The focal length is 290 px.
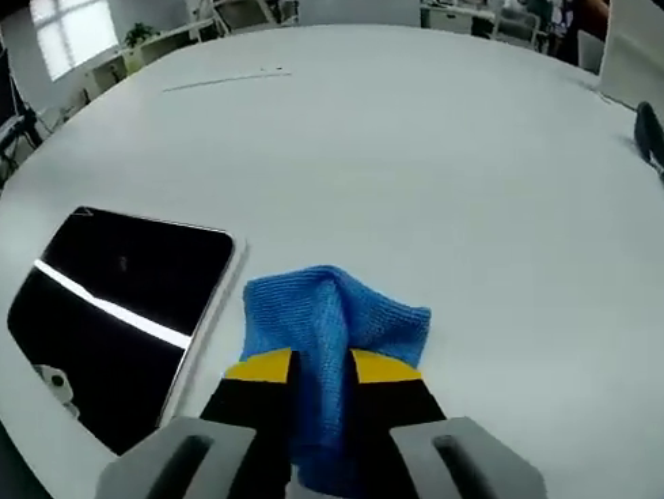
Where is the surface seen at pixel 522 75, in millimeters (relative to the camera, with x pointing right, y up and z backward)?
(435, 365, -438)

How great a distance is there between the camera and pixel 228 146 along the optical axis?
25.6 cm

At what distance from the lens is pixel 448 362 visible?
0.409 ft

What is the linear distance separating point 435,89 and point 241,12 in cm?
196.5

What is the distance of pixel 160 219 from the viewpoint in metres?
0.190

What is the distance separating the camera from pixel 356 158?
0.757ft

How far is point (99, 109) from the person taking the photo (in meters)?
0.467

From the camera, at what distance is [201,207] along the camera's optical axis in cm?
20.0

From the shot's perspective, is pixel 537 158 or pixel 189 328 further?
pixel 537 158

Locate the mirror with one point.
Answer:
(120, 302)

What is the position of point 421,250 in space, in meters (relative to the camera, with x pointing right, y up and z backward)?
(0.055, -0.001, -0.168)

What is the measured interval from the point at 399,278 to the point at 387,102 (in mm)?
244

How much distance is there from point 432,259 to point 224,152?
20.8 centimetres

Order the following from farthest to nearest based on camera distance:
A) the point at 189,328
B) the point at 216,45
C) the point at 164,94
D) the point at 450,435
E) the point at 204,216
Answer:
the point at 216,45 > the point at 164,94 > the point at 204,216 > the point at 189,328 > the point at 450,435

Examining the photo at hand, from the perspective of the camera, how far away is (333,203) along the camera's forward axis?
0.196m

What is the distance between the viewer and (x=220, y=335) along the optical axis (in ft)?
0.448

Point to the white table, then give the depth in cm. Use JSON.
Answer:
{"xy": [454, 180], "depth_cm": 20.9}

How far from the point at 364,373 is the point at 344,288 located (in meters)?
0.036

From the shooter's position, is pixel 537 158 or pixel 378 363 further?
pixel 537 158

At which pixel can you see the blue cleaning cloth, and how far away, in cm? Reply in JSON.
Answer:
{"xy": [329, 320], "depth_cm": 11.1}
